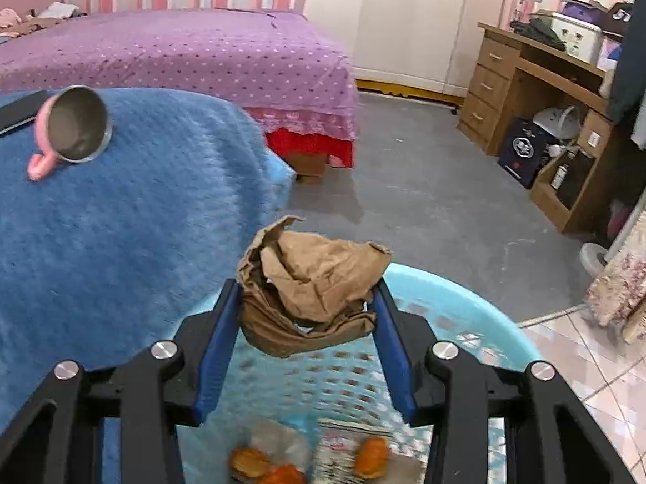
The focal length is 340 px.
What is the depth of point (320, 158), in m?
1.17
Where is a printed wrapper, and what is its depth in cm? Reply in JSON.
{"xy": [347, 481], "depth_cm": 23.2}
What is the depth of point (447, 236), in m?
1.11
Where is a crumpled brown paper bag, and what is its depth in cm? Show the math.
Position in the image: (310, 284)
Endpoints: (237, 274), (365, 308)
Span in pixels = sqrt((365 - 237)^2 + (308 - 274)^2) = 132 px
Real span ≈ 4.3 cm
Depth = focal length * real span / span in pixels = 340 * 4.3 / 132 = 11.1 cm
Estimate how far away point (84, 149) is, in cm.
31.3
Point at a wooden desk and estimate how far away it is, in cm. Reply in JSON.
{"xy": [540, 91], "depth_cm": 153.0}
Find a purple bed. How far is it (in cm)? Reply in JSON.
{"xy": [136, 59], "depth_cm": 88.5}
